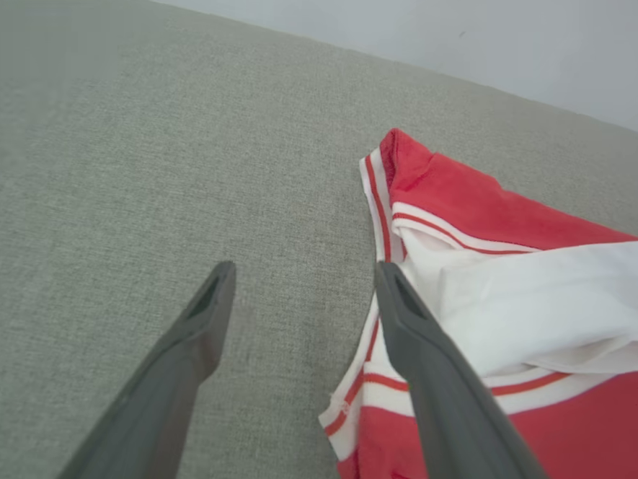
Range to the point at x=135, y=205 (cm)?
17.2 centimetres.

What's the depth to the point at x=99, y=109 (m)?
0.207 metres.

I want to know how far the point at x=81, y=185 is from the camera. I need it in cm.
17.2 centimetres.

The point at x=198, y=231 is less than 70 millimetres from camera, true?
No.

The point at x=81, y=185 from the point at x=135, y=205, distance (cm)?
3.1 centimetres.

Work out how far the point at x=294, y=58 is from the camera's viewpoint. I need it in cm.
29.8 centimetres.

